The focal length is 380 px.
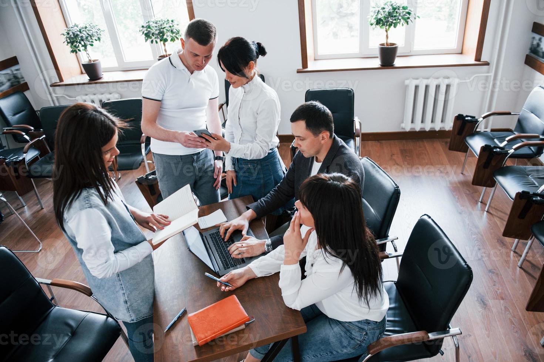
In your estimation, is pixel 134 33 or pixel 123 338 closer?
pixel 123 338

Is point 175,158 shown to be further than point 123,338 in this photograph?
Yes

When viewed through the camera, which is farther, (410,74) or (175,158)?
(410,74)

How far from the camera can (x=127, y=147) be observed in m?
3.79

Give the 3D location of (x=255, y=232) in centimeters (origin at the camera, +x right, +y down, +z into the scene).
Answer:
(-8, 27, 197)

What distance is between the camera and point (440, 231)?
1625 millimetres

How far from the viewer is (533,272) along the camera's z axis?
2631 mm

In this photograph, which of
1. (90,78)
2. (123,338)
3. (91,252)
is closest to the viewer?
(91,252)

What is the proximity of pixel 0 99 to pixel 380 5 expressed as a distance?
4.26 m

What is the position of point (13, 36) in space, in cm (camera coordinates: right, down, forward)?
(-316, -178, 460)

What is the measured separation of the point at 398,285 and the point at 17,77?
509cm

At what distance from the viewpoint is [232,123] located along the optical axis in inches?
96.1

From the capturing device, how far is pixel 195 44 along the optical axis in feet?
6.90

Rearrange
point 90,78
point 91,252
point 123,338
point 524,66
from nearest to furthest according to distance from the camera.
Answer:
point 91,252 → point 123,338 → point 524,66 → point 90,78

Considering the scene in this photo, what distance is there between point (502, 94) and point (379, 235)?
3.23 meters

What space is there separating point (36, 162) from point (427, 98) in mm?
4167

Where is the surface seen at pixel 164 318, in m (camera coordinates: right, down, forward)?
(-0.43, 0.55, 1.51)

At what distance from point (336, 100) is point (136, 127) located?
204 cm

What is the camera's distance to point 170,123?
234 centimetres

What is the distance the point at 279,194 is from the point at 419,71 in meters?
2.88

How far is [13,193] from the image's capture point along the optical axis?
433 cm

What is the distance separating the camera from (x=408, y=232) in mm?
3113

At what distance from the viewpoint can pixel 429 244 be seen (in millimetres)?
1654
